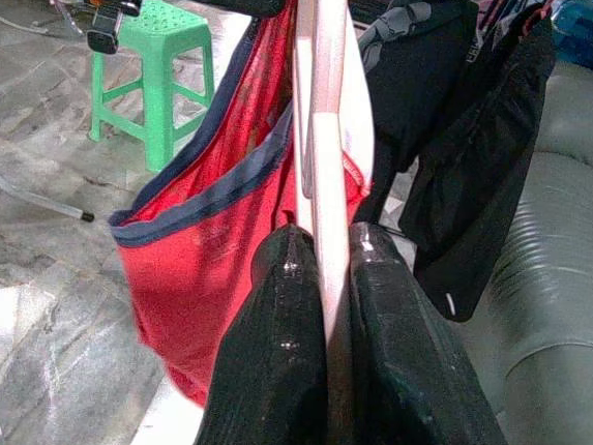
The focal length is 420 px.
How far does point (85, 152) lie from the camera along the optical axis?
4.274 ft

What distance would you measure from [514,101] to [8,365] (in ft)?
3.280

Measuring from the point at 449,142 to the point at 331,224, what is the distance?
25.46 inches

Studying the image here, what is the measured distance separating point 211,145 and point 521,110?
1.552 feet

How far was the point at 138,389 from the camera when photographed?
834 mm

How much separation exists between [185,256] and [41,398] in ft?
2.507

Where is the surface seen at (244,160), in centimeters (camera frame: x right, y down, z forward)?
(-2.6, -3.1, 21.3)

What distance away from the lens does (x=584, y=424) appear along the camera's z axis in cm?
51.3

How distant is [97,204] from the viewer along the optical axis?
1.155 metres

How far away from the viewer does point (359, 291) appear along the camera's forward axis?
0.068 m

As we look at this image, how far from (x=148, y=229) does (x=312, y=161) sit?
16.9cm

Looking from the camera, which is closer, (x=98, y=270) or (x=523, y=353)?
(x=523, y=353)

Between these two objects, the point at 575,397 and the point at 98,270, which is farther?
the point at 98,270

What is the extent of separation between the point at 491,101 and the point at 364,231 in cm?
59.5

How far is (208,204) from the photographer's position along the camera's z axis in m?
0.223

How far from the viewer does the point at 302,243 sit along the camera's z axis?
0.254 ft

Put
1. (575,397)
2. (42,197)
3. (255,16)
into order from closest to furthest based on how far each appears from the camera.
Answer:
(255,16) < (575,397) < (42,197)

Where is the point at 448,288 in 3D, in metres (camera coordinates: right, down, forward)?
(0.262, 0.113, 0.724)

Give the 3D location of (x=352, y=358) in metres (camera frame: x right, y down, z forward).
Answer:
(0.009, 0.022, 0.068)

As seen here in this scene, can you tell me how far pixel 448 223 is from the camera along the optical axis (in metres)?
0.677

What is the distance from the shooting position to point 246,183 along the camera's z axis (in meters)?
0.215

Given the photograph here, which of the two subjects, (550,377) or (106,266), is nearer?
(550,377)

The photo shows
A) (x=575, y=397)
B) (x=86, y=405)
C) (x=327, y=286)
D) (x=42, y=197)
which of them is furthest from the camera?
(x=42, y=197)
